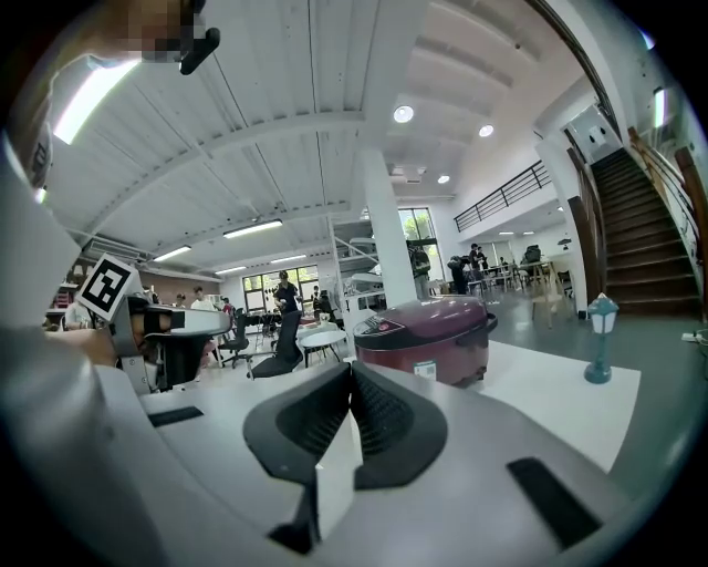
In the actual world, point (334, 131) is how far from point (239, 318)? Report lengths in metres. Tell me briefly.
roughly 3.70 m

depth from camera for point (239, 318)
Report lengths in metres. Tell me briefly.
Around 3.12 m.

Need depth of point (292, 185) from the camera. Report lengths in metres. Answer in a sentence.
Its depth is about 2.44 m.

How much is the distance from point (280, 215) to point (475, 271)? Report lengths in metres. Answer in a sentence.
I'd say 5.39 m.

